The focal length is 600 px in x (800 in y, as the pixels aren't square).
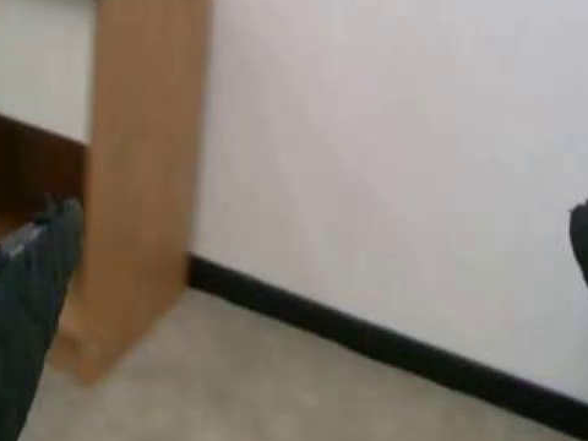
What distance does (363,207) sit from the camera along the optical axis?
1.019 meters

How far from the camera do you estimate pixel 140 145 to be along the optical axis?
0.880 meters

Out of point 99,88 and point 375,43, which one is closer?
point 99,88

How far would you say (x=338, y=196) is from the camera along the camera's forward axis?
1028 millimetres

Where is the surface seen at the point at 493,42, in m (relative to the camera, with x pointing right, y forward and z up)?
(0.300, 0.908, 0.202)

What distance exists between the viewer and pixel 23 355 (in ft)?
0.325

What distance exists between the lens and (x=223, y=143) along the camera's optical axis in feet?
3.539

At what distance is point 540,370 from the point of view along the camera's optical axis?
97.9 cm

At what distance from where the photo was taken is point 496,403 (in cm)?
100.3

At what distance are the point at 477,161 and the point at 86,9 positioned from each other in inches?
23.58

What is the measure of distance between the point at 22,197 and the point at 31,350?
116.3 cm

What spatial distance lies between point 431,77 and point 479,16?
97 millimetres

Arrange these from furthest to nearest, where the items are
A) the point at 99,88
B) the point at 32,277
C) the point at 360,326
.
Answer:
the point at 360,326 → the point at 99,88 → the point at 32,277

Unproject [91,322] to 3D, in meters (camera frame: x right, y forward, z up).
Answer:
(-0.286, 0.834, -0.109)

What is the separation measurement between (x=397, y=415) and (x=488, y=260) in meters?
0.239

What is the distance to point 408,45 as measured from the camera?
3.109 feet

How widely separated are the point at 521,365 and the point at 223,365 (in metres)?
0.487

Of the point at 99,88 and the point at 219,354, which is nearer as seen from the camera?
the point at 99,88

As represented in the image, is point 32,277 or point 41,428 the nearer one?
point 32,277

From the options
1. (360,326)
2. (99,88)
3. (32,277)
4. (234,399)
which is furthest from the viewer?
(360,326)

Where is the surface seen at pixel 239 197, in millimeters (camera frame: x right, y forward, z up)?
(-99, 1087, 30)

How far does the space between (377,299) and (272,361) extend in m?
0.202

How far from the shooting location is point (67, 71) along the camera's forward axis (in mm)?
753
